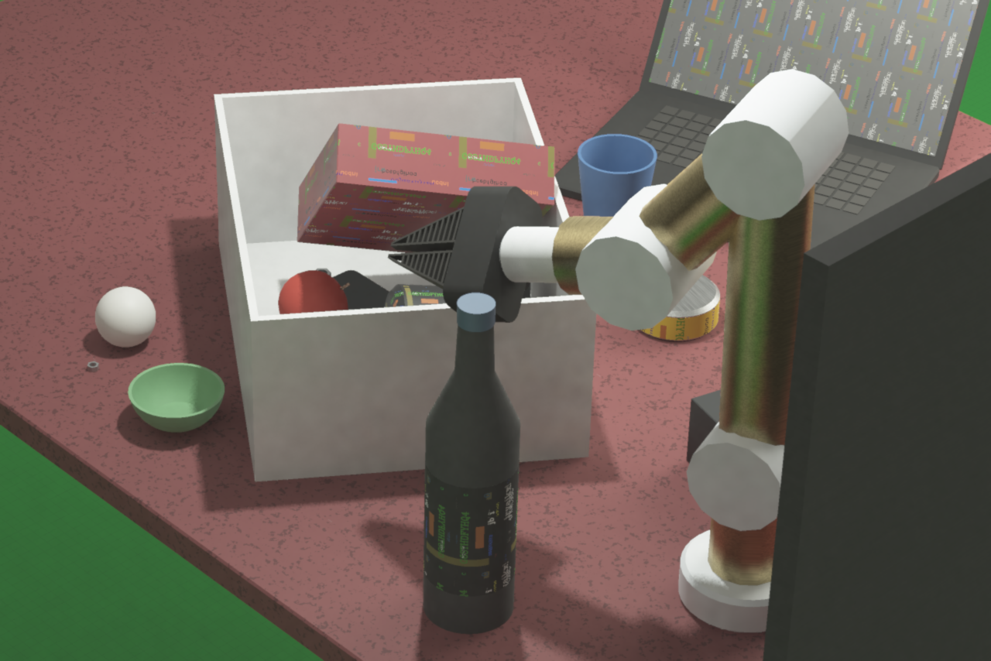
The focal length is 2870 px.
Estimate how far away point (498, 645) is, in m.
2.35
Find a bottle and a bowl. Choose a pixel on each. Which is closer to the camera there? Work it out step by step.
Bottle: at (471, 484), depth ≈ 227.9 cm
Bowl: at (176, 396), depth ≈ 262.4 cm
Depths: 227.9 < 262.4
Closer: bottle
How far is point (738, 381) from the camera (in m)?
2.27
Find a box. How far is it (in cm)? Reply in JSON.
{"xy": [407, 183], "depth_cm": 256.3}
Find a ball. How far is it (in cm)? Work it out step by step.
Location: (125, 316)
Edges: (95, 317), (155, 317)
Apparent size = 155 − 95 = 60 px
Actual size ≈ 5.5 cm
Depth = focal length × actual size ÷ apparent size = 2870 × 5.5 ÷ 60 = 263.1 cm
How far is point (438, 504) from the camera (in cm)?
230.2
